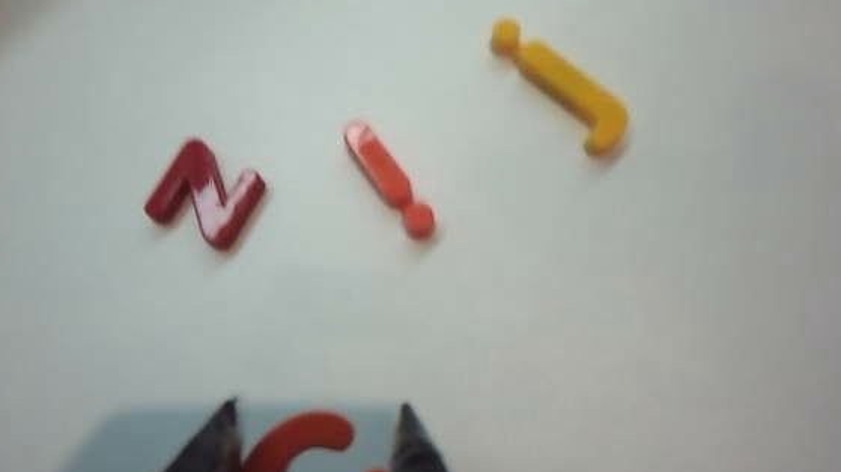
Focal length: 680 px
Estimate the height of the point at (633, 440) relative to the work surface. 0.0 in
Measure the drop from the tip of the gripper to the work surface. 2.1 in
